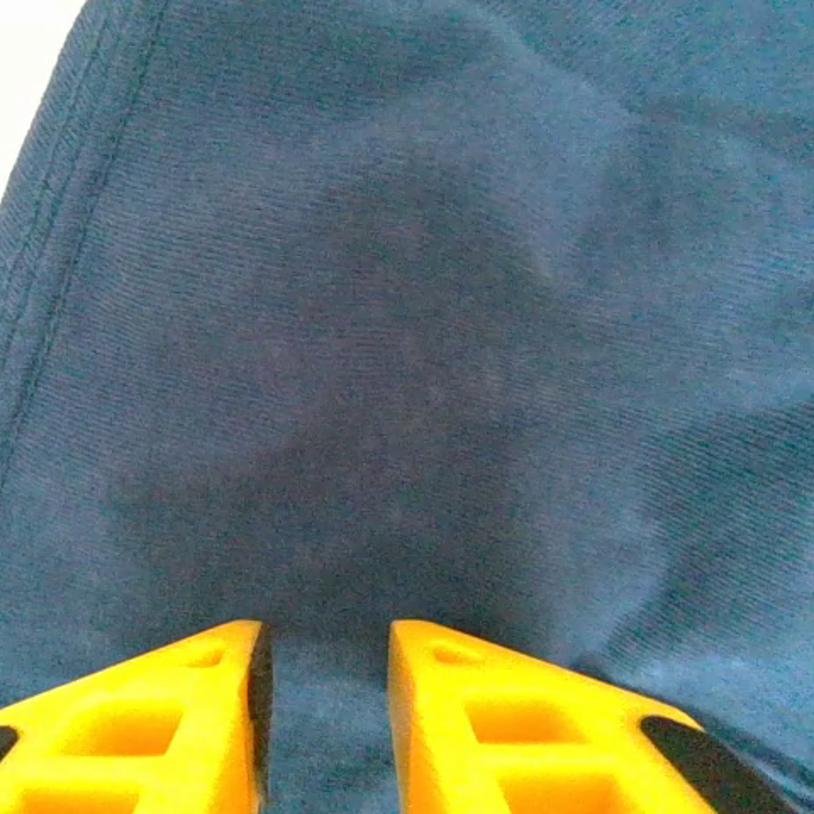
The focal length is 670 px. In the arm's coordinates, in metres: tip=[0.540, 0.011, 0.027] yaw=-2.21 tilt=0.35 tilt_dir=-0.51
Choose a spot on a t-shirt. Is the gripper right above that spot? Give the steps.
T-shirt: pixel (451, 338)
Spot straight below the gripper: (327, 654)
Offset right in the image ≈ 0.016 m
Offset up in the image ≈ 0.043 m
Image right, in the arm's axes = (cos(yaw), sin(yaw)) = (cos(-2.21), sin(-2.21)) = (-0.597, -0.803)
Image up, in the arm's axes = (-sin(yaw), cos(yaw)) = (0.803, -0.597)
Move = offset right × image right + offset up × image up = 0.016 × (-0.597, -0.803) + 0.043 × (0.803, -0.597) = (0.025, -0.039) m
Goal = tip + move = (0.540, 0.011) + (0.025, -0.039) = (0.565, -0.028) m
Distance to move = √(0.025² + (-0.039)²) = 0.046 m
Lined up (within 0.02 m)? 0.046 ≥ 0.02, so no
